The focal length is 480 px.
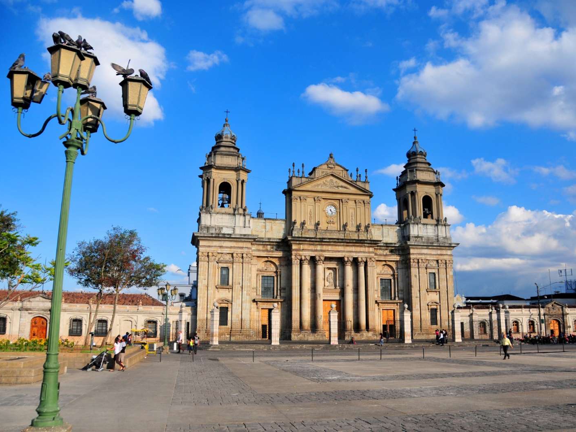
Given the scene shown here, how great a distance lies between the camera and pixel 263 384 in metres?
16.1

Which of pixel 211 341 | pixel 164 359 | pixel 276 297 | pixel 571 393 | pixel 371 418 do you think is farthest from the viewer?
pixel 276 297

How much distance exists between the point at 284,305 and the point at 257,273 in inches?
161

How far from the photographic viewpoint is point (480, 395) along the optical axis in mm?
13030

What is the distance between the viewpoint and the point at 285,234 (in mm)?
48044

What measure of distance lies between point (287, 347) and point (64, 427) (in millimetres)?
32026

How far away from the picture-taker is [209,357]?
3096 centimetres

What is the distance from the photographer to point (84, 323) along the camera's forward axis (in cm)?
4888

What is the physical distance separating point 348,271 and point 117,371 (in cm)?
3014

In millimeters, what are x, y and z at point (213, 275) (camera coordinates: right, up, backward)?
(-6864, -5532, -44633)

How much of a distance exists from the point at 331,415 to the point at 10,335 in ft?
152

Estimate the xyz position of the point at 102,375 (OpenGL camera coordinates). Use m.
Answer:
(-7.05, -6.07, -18.41)

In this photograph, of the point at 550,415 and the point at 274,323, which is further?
the point at 274,323

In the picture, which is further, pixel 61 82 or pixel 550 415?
pixel 550 415

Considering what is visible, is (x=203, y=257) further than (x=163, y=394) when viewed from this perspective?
Yes

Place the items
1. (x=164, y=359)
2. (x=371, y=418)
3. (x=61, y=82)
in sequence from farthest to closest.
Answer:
(x=164, y=359)
(x=371, y=418)
(x=61, y=82)

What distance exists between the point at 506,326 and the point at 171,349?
32.0m

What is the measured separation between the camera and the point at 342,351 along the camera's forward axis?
3661 cm

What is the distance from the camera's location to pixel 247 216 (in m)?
46.5

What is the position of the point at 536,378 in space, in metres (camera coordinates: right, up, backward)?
(8.81, -5.77, -16.90)

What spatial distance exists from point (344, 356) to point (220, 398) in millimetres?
18364

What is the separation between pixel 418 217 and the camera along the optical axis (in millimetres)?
51095

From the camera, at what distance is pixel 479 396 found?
13.0 meters
